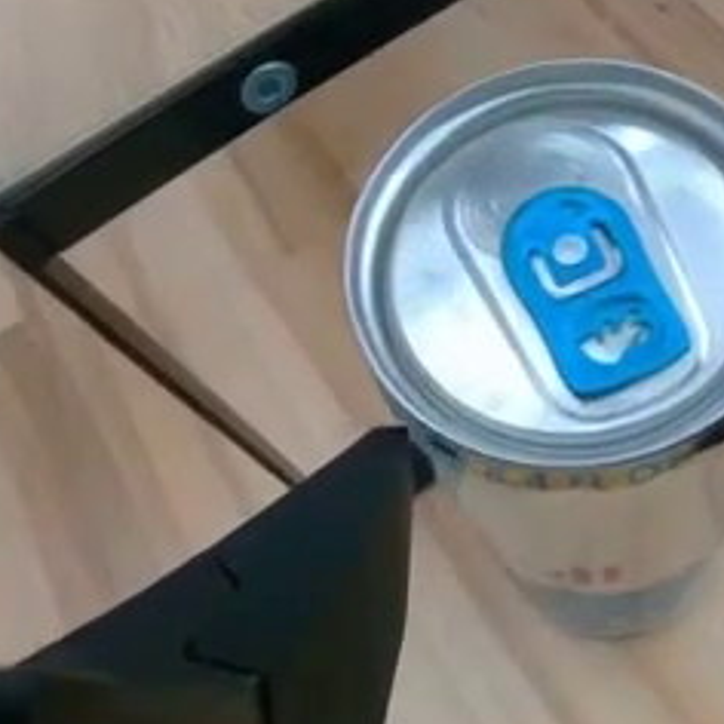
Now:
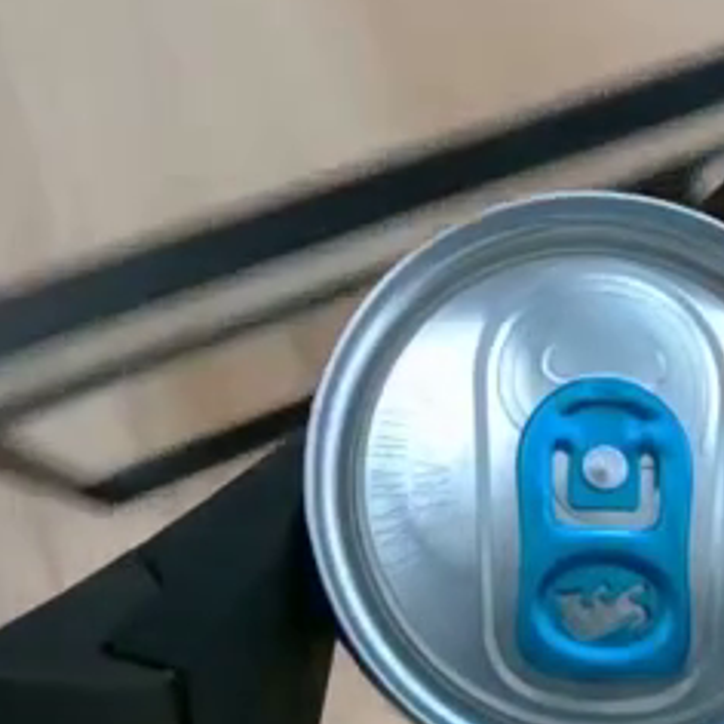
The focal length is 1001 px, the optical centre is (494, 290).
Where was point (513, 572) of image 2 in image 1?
moved
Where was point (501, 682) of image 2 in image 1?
moved
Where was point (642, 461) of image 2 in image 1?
moved
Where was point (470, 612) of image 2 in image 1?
moved
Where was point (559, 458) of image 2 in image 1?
moved
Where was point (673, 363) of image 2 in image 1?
moved
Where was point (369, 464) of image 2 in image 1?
moved
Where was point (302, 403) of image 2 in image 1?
hidden
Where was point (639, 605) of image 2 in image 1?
moved
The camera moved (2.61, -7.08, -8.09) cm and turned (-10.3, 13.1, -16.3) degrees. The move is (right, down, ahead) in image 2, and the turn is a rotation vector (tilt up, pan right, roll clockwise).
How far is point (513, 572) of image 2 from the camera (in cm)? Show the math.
Same point in image 1: it moved, so can't triangulate
Estimated depth ≈ 8.4 cm
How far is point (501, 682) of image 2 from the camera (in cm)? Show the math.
Same point in image 1: it moved, so can't triangulate
Estimated depth ≈ 8.2 cm
